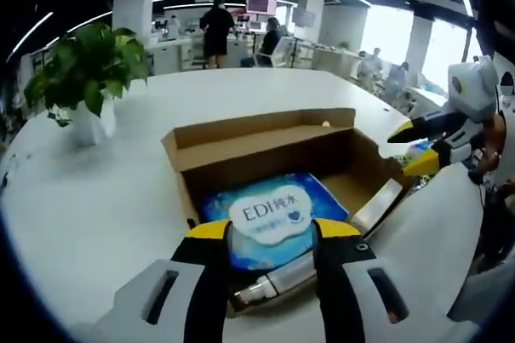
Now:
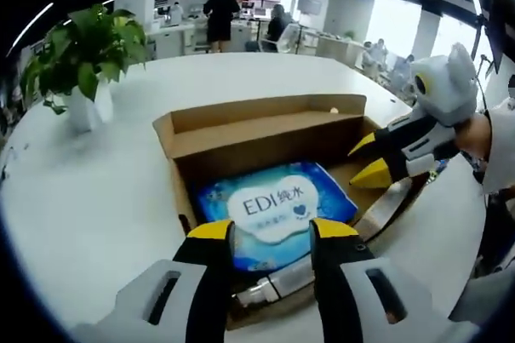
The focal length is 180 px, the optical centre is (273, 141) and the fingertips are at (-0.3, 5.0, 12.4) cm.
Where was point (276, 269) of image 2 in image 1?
[273, 268]
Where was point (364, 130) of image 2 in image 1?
[355, 141]
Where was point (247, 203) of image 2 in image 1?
[246, 211]
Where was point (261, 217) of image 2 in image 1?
[259, 223]
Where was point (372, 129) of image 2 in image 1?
[361, 140]
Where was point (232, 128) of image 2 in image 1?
[232, 143]
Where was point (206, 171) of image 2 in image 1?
[209, 182]
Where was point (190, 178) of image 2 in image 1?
[194, 189]
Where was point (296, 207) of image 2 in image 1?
[291, 213]
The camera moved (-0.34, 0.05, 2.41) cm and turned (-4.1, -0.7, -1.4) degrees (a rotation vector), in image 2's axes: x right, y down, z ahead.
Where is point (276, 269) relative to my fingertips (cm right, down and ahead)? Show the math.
Same point in image 1: (273, 268)
Lens distortion: noticeable, but triangulation still works here
With the camera's turn undone = (273, 268) rotated by (4.1, 0.7, 1.4) degrees = (272, 250)
Shift in y = 250 - 269 = -19 px
Pixels from centre = 250 - 141 = 109 px
Depth = (focal length * move down - pixels from centre * move ahead) / shift = (180 * 0.05 - 109 * 2.41) / (-19) = (9 - 262.69) / (-19) = -253.69 / (-19) = 13.4 cm
Right of the camera ~ 0.2 cm
Down from the camera ~ 11.7 cm
Offset = (right, down, depth) - fingertips = (0.2, 11.7, 13.4) - (-0.3, 5.0, 12.4) = (0.5, 6.7, 1.0) cm
Between the fingers? no
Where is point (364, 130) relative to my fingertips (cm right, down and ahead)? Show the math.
Same point in image 1: (355, 141)
Lens distortion: small
With the camera's turn undone = (355, 141) rotated by (4.1, 0.7, 1.4) degrees = (358, 130)
Shift in x = 358 - 364 = -6 px, too small to triangulate
Depth ~ 27.5 cm
Right of the camera ~ 15.3 cm
Down from the camera ~ -1.8 cm
Offset = (right, down, depth) - fingertips = (15.3, -1.8, 27.5) - (-0.3, 5.0, 12.4) = (15.6, -6.8, 15.1) cm
Between the fingers? no
